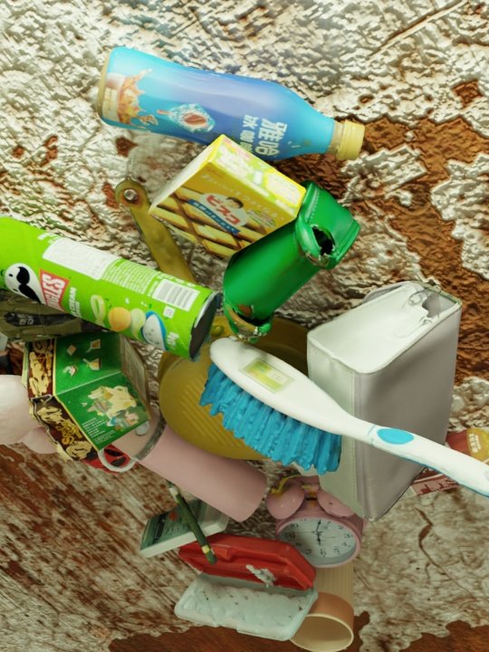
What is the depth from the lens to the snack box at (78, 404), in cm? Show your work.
Edge pixels: (22, 381), (147, 381)
True size across the line of sight ~ 13.4 cm
Apparent size = 147 - 22 = 125 px
Focal length ~ 830 px
Distance = focal length * true size / apparent size = 830 * 13.4 / 125 = 89.0 cm
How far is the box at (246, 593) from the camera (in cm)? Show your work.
Edge pixels: (180, 597), (317, 597)
True size across the line of sight ~ 16.9 cm
Apparent size = 317 - 180 = 137 px
Distance = focal length * true size / apparent size = 830 * 16.9 / 137 = 102.4 cm
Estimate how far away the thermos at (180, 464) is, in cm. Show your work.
Edge pixels: (130, 431), (259, 506)
True size across the line of sight ~ 17.2 cm
Apparent size = sqrt((259 - 130)**2 + (506 - 431)**2) = 149 px
Distance = focal length * true size / apparent size = 830 * 17.2 / 149 = 95.8 cm
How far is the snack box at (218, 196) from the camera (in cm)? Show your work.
Edge pixels: (185, 166), (280, 227)
True size across the line of sight ~ 9.8 cm
Apparent size = sqrt((280 - 185)**2 + (227 - 166)**2) = 113 px
Distance = focal length * true size / apparent size = 830 * 9.8 / 113 = 72.0 cm
